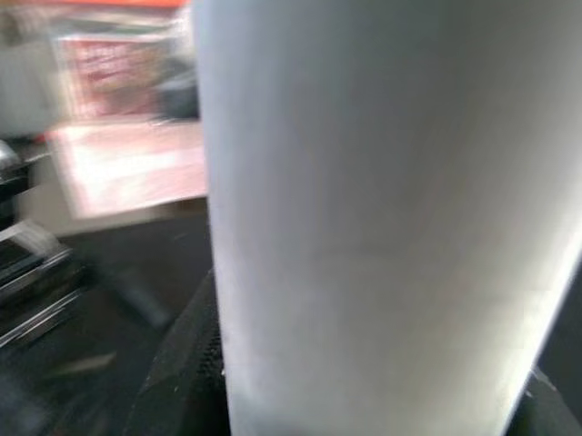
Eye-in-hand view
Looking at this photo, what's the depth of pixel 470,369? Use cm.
5.8 centimetres
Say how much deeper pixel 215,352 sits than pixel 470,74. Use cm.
2.5 centimetres
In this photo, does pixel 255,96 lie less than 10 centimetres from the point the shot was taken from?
yes
